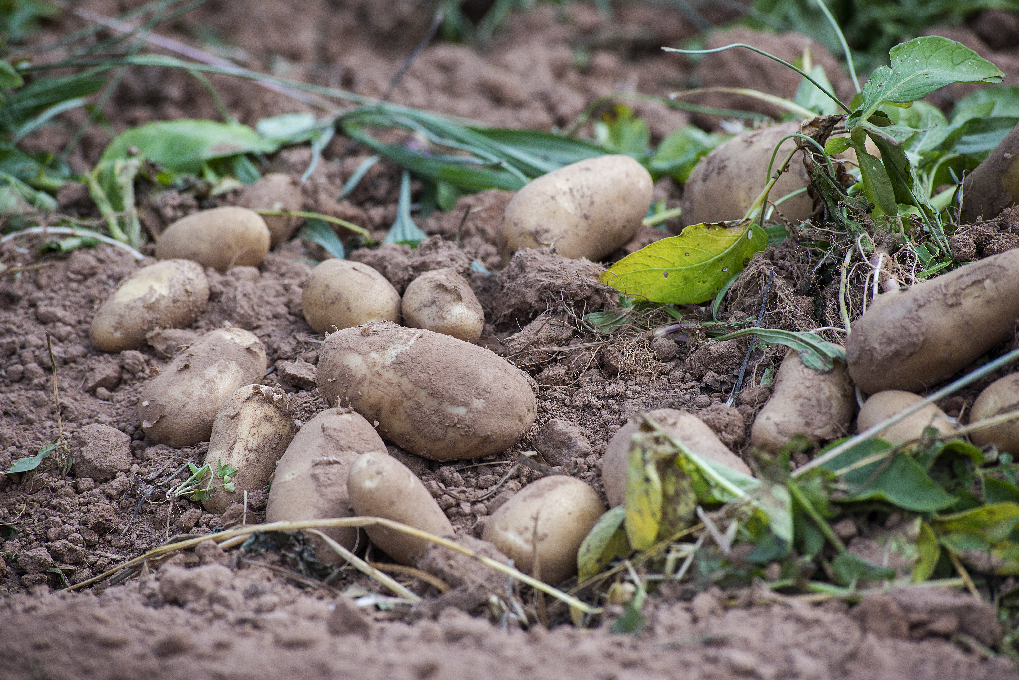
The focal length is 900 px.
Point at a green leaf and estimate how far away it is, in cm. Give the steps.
Location: (688, 264)
Endpoints: (602, 282), (765, 238)
Size in the image = √((765 - 602)² + (282 - 238)²) = 169 px
True size ≈ 8.1 cm
Distance = focal length · true size / size in the image = 900 · 8.1 / 169 = 43.1 cm
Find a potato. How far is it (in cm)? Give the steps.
Location: (427, 391)
Endpoints: (319, 356), (533, 421)
Size in the image = √((533 - 319)² + (421 - 356)²) = 224 px
True size ≈ 9.9 cm
Distance = focal length · true size / size in the image = 900 · 9.9 / 224 = 39.8 cm
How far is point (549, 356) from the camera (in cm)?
44.1
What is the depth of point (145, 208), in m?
0.58
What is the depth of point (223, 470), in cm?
39.1
